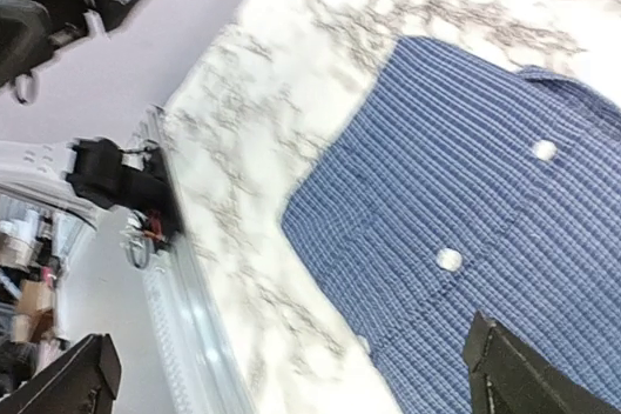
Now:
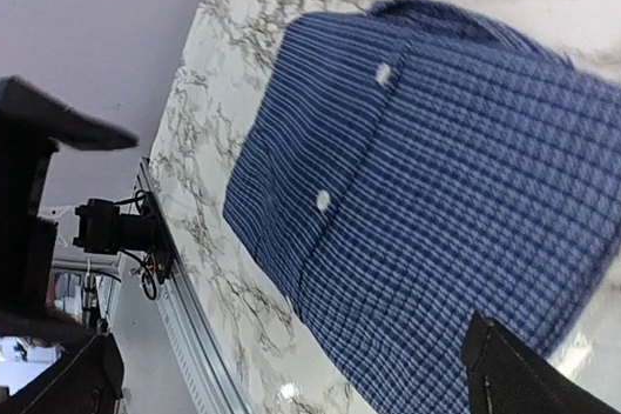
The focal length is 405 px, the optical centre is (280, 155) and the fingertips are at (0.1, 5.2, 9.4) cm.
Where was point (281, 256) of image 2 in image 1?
[370, 299]
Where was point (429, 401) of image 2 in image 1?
out of view
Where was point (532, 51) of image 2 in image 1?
out of view
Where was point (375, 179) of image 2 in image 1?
[515, 255]
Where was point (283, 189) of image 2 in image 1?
[388, 228]
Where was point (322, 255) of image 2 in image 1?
[436, 313]
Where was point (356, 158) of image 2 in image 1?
[498, 226]
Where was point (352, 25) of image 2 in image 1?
[508, 80]
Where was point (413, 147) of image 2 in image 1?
[563, 237]
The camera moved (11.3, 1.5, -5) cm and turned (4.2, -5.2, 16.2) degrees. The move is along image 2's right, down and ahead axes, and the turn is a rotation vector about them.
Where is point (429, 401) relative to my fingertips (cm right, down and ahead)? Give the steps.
Match in image 1: out of view, so can't triangulate
Estimated depth ≈ 18.1 cm
Right of the camera ≈ 8.0 cm
Down from the camera ≈ 13.2 cm
Offset = (right, down, depth) - fingertips = (8.0, 13.2, 18.1) - (0.1, 5.2, 9.4) = (7.9, 8.0, 8.7) cm
Between the fingers? no
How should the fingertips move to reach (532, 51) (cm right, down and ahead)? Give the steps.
Match in image 1: out of view, so can't triangulate
Estimated depth ≈ 17.9 cm
Right of the camera ≈ 13.2 cm
Down from the camera ≈ -5.5 cm
Offset = (right, down, depth) - fingertips = (13.2, -5.5, 17.9) - (0.1, 5.2, 9.4) = (13.1, -10.7, 8.5) cm
Between the fingers? no
